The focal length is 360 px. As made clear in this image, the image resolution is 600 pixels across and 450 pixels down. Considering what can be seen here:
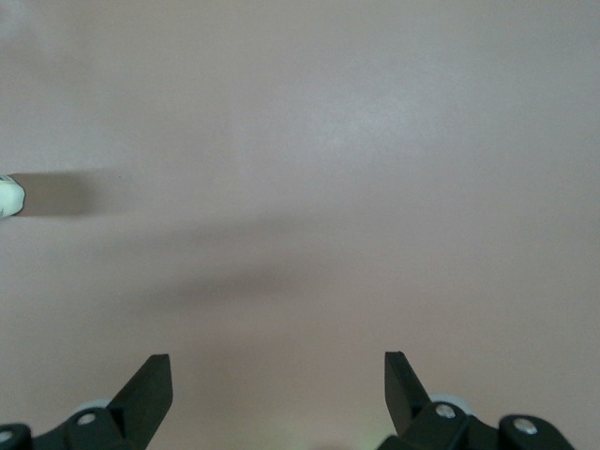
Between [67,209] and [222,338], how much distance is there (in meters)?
0.355

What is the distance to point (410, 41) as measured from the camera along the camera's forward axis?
57.4cm

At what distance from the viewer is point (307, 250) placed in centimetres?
63.4

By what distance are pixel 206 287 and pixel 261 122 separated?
30.3cm

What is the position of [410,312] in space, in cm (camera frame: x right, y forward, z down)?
(19.4, 65.1, 15.5)

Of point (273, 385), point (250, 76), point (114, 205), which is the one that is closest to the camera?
point (250, 76)

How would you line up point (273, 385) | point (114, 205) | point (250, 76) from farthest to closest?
point (273, 385) > point (114, 205) > point (250, 76)

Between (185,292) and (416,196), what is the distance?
0.440 m

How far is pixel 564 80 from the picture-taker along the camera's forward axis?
0.580 metres

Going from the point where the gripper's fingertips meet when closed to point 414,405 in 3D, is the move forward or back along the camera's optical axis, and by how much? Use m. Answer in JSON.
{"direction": "back", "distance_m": 0.050}

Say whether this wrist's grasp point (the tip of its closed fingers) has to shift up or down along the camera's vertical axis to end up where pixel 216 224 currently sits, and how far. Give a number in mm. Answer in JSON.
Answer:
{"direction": "up", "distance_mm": 63}

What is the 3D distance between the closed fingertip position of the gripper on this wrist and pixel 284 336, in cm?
51.8

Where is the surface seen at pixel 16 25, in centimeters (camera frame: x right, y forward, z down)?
(-45.7, 57.7, -32.1)

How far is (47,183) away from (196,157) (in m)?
0.265

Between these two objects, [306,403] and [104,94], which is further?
[306,403]

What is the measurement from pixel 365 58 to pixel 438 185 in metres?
0.240

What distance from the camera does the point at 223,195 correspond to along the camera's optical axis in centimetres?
62.0

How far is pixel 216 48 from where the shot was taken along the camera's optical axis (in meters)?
0.580

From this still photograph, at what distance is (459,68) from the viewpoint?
58.0 cm

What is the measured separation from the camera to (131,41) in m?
0.580

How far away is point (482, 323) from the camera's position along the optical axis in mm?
653

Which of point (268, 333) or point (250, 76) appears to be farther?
point (268, 333)

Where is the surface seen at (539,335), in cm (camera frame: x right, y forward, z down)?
(43.2, 65.4, 19.8)

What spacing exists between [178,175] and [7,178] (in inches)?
11.18

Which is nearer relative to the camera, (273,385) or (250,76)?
(250,76)

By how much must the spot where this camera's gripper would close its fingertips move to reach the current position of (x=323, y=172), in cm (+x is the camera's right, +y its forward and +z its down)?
(4.7, 44.7, -15.0)

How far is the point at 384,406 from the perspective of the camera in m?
0.684
